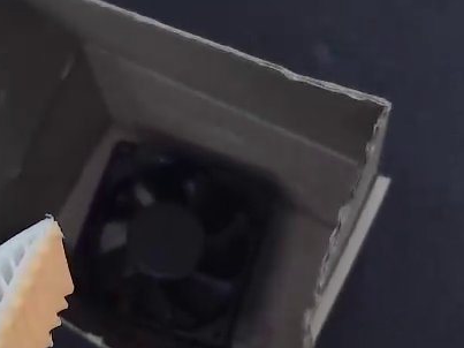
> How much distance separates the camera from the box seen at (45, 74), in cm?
29.1 centimeters
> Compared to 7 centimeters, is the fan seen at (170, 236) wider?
yes
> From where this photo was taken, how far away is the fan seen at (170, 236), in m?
0.330 meters
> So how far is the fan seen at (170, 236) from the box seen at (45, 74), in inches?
4.3 inches
